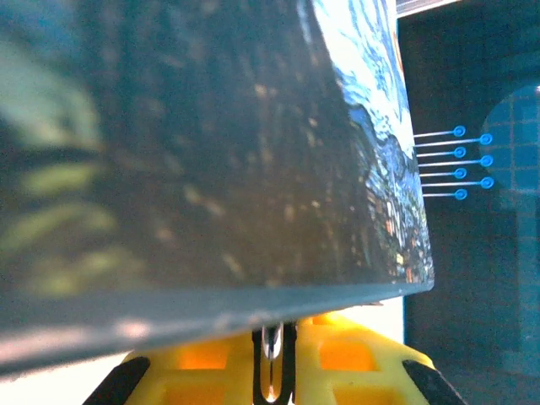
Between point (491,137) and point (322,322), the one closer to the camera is point (322,322).
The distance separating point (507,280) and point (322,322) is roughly 59.9 cm.
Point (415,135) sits 61.3 cm from the camera.
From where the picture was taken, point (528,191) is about 52.1 cm away.
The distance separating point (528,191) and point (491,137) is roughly 10.5 cm.
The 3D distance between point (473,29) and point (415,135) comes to 19.9 cm.
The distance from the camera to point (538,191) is 51.4 cm.
